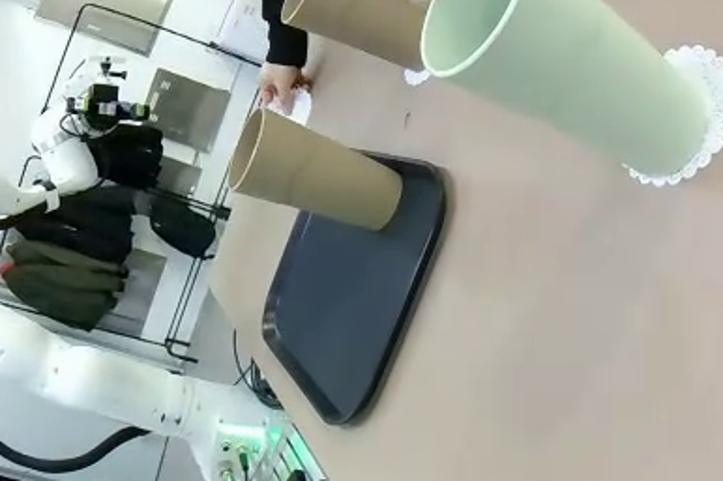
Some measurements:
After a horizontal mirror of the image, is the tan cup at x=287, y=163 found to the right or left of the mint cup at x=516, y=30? Right.
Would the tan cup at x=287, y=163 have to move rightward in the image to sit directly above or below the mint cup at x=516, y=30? Yes.
